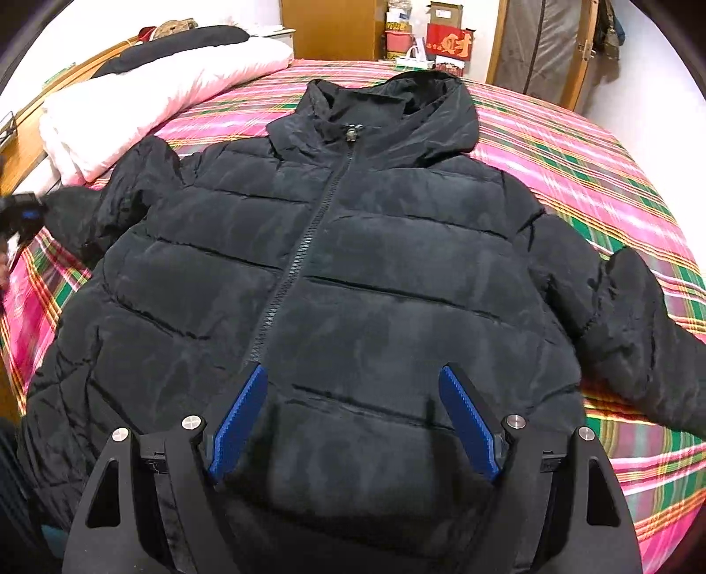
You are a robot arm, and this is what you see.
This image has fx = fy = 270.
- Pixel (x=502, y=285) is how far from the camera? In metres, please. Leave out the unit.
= 0.182
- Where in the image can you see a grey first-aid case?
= no grey first-aid case in this image
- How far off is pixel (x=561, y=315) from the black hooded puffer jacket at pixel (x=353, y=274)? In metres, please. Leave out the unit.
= 0.170
